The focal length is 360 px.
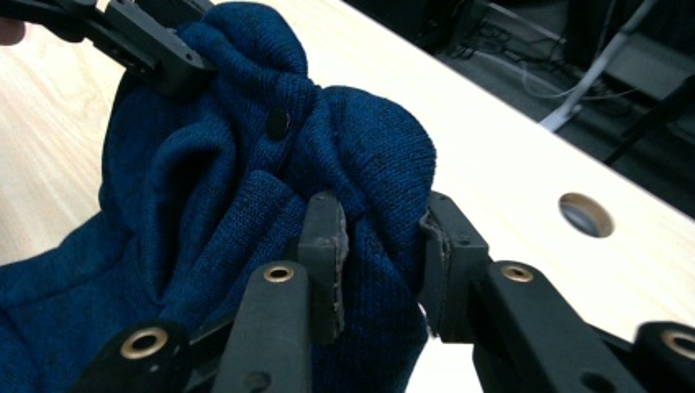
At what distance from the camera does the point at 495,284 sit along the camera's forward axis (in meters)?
0.066

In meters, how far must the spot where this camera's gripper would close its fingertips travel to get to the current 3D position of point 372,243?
0.029

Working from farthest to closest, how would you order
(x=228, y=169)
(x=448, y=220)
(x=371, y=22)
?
(x=371, y=22)
(x=228, y=169)
(x=448, y=220)

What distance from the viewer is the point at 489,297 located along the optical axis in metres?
0.066

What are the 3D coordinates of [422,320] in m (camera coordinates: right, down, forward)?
(0.018, 0.029, 0.084)

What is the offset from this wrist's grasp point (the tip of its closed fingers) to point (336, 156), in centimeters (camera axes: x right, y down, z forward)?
(-1.1, -1.7, -1.9)

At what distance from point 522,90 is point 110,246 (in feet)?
6.490

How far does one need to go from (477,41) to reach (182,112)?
218.6cm

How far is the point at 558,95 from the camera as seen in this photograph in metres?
1.782

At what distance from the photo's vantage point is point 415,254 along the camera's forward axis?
0.277ft

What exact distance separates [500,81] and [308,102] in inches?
78.12

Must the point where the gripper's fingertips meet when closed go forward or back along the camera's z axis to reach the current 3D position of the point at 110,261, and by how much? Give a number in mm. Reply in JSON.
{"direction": "forward", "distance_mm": 98}

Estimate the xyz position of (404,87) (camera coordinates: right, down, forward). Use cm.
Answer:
(6.5, -12.4, 40.7)

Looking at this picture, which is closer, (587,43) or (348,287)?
(348,287)

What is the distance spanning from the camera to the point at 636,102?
5.820 feet

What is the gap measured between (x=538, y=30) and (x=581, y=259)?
2.139 meters

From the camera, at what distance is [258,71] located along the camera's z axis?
0.126 metres

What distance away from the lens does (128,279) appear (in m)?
0.198

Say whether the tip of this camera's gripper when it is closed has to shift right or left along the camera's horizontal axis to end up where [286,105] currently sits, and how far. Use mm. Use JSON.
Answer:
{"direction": "left", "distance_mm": 28}

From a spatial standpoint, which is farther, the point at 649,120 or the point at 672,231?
the point at 649,120

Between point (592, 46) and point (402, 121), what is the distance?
2150mm

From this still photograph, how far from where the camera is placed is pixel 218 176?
4.47 inches

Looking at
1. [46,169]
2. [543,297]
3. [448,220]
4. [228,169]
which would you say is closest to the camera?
[543,297]

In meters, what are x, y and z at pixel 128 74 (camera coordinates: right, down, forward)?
(-0.095, -0.053, 0.154)

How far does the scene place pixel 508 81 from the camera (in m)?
1.841

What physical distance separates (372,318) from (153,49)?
4.75 inches

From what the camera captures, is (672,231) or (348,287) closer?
(348,287)
